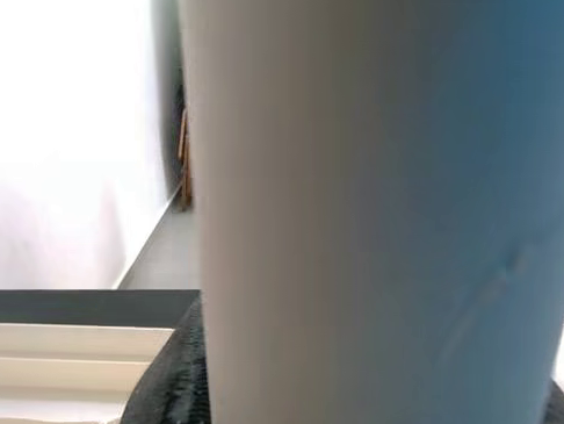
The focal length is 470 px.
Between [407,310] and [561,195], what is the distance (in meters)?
0.020

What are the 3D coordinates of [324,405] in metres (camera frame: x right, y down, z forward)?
(0.005, 0.023, 0.055)

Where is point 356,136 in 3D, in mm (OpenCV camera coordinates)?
(7, -7, 45)

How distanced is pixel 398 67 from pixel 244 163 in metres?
0.018

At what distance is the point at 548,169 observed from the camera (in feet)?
0.153

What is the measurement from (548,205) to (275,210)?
2.8 cm

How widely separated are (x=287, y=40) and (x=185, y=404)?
0.049 meters

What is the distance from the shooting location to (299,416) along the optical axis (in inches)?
2.22

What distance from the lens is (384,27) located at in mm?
42

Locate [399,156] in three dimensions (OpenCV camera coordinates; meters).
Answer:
(0.011, -0.005, 0.045)

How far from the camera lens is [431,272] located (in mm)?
49

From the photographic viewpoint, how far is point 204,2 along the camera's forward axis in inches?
1.91

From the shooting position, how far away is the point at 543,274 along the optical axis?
51 mm

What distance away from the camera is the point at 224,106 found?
50 millimetres

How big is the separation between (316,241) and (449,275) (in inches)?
0.57

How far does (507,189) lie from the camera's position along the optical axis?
46 millimetres

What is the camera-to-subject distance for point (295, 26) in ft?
0.144
